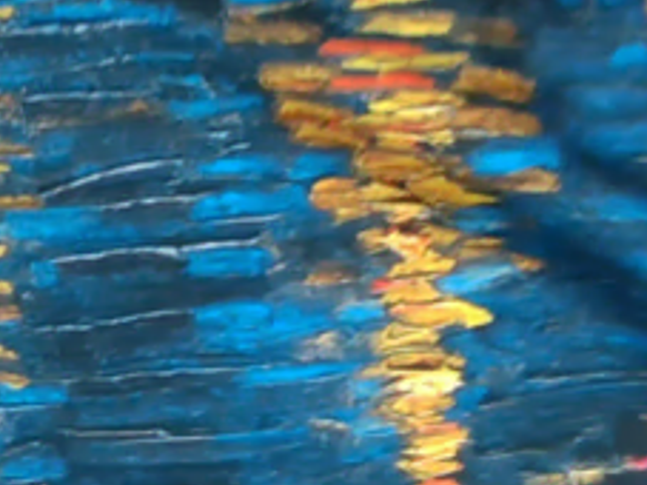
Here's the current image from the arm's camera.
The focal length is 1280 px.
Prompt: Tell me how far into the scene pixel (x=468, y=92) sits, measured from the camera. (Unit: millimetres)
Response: roughly 351 mm

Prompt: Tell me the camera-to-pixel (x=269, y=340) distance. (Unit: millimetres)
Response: roughly 366 mm

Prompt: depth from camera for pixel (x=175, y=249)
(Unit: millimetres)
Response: roughly 358 mm

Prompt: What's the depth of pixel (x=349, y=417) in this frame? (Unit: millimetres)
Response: roughly 373 mm

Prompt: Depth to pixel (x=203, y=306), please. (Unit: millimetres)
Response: roughly 362 mm

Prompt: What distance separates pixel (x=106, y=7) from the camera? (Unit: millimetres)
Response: roughly 340 mm

